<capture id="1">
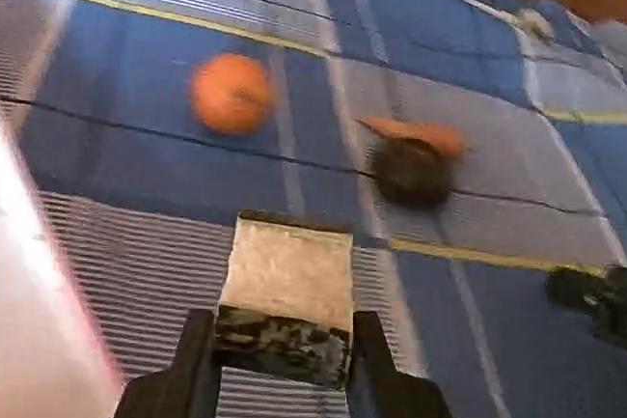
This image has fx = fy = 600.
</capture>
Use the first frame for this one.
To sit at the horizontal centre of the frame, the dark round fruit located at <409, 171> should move left.
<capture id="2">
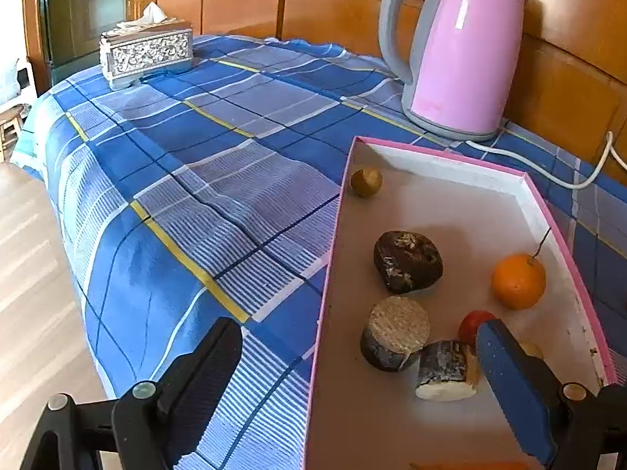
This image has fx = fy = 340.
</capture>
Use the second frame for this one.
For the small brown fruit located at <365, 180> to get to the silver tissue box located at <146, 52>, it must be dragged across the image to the left.
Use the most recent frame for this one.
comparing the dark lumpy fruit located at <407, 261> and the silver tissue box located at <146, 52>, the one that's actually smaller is the dark lumpy fruit.
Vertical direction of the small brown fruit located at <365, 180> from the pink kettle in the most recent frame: down
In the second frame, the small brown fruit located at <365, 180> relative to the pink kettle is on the left.
